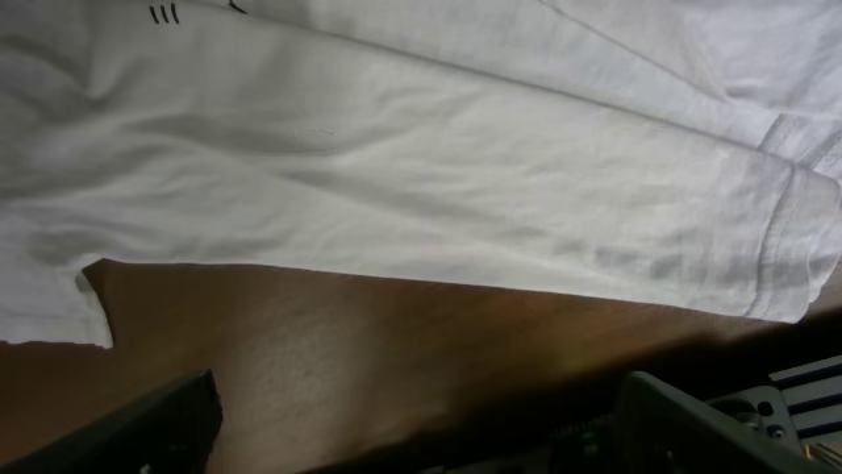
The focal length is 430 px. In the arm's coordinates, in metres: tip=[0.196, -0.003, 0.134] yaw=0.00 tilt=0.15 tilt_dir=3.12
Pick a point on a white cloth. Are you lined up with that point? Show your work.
White cloth: at (224, 138)
Where the gripper would land: (458, 189)
Gap right in the picture ≈ -0.129 m
Gap up in the picture ≈ 0.023 m
Picture right, in the arm's axes = (cos(yaw), sin(yaw)) = (cos(0.00), sin(0.00)) = (1.000, 0.000)
Picture up, in the arm's axes = (-sin(yaw), cos(yaw)) = (0.000, 1.000)
Move = gap right * picture right + gap up * picture up = -0.129 * (1.000, 0.000) + 0.023 * (0.000, 1.000) = (-0.129, 0.023) m
Goal = tip + move = (0.196, -0.003) + (-0.129, 0.023) = (0.067, 0.020) m
Length of the move = sqrt((-0.129)^2 + 0.023^2) = 0.131 m
Lined up (within 0.02 m)? 0.131 >= 0.02, so no
